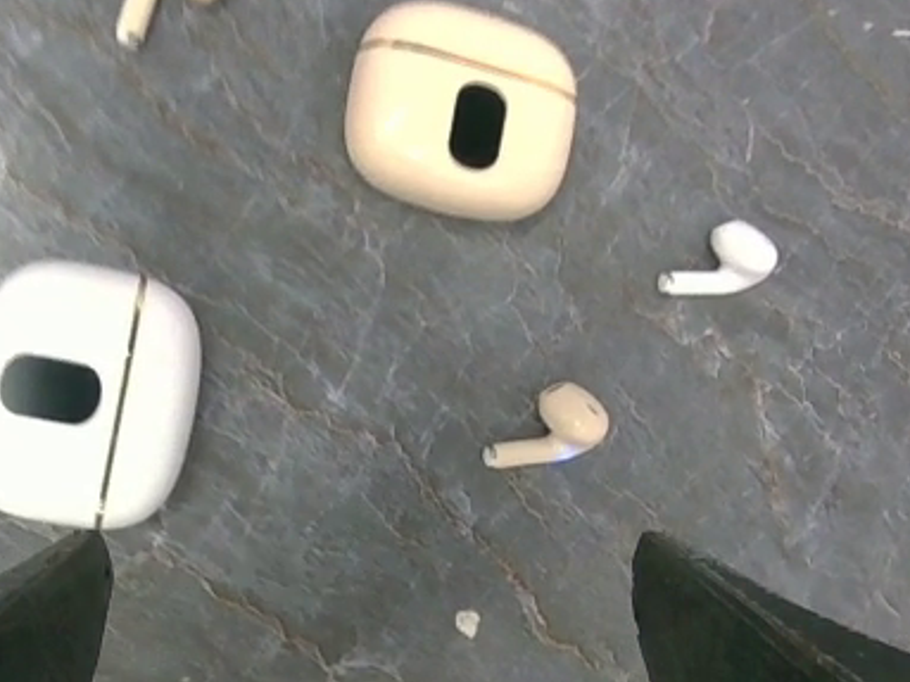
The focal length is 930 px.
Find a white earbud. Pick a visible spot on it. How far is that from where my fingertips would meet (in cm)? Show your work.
Where the fingertips would meet: pixel (368, 557), depth ≈ 14.9 cm
White earbud: pixel (747, 253), depth ≈ 24.0 cm
Ahead = object depth − fingertip depth = 24.0 − 14.9 = 9.1 cm
Right of the fingertips ≈ 9.7 cm
Down from the fingertips ≈ -6.6 cm
Distance = √(ahead² + right² + down²) = √(9.1² + 9.7² + (-6.6)²) = 14.8 cm
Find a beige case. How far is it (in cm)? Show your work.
Pixel: (462, 93)
Edges: (351, 87), (571, 136)
Apparent span = √((571 − 351)² + (136 − 87)²) = 225 px
Actual span ≈ 5.2 cm
Depth = focal length × actual span ÷ apparent span = 930 × 5.2 ÷ 225 = 21.5 cm
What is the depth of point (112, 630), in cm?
20.7
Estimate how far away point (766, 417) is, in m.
0.26
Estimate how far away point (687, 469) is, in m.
0.25
